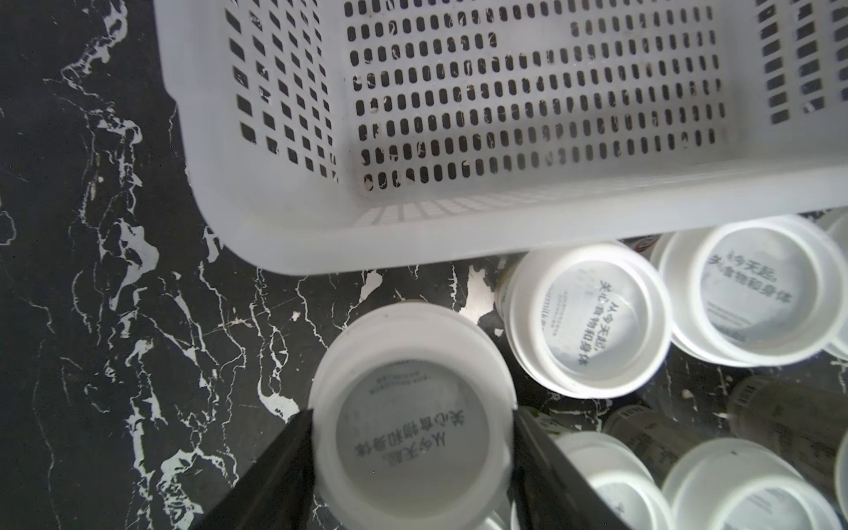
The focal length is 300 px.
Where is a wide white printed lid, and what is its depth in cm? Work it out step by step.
Location: (587, 306)
Opposite edges: (506, 331), (670, 313)
Size in pixels = sqrt((670 - 506)**2 + (331 - 313)**2) = 165 px
Real size ~ 7.1 cm
Distance from the camera = focal length * real size / size in pixels = 300 * 7.1 / 165 = 12.9 cm
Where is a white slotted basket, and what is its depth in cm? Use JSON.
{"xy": [395, 131], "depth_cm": 19.6}
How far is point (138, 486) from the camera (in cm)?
20.0
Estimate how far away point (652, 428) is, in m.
0.178
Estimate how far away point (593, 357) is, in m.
0.138
